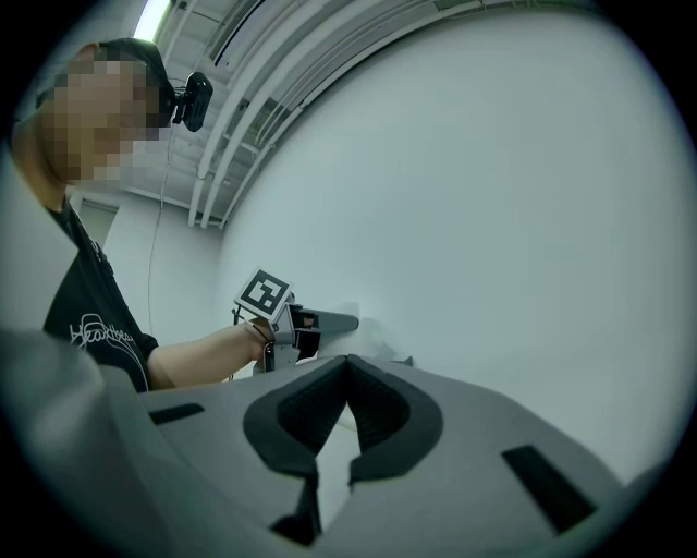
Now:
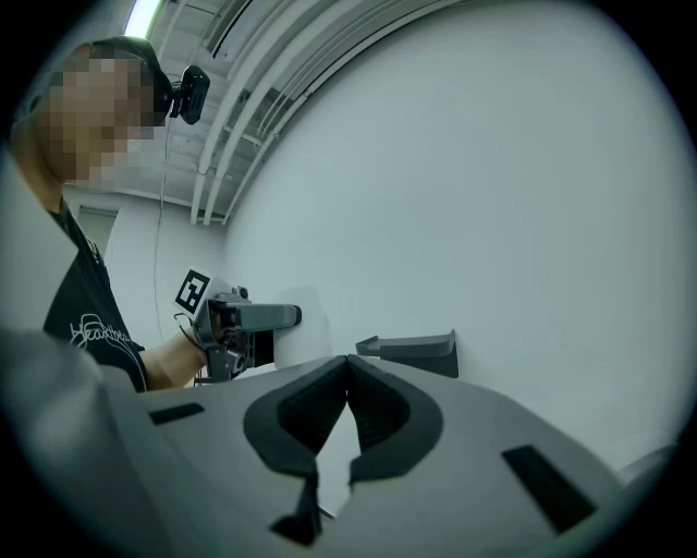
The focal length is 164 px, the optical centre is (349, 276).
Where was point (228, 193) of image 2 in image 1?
[225, 198]
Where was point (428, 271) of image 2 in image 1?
[389, 293]
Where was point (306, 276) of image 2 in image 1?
hidden
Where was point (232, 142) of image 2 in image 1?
[231, 148]
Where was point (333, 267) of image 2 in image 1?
[306, 281]
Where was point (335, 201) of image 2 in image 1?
[313, 214]
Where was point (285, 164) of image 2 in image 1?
[277, 174]
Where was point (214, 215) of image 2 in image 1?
[211, 218]
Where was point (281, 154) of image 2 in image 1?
[275, 163]
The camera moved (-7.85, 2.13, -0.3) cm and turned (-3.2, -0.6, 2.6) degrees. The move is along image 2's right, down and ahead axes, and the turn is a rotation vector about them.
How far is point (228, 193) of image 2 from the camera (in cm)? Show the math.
In image 1: (225, 198)
Lens distortion: too large to triangulate
Estimated depth ~ 167.2 cm
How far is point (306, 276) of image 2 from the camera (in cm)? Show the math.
In image 1: hidden, so can't triangulate
Estimated depth ~ 58.1 cm
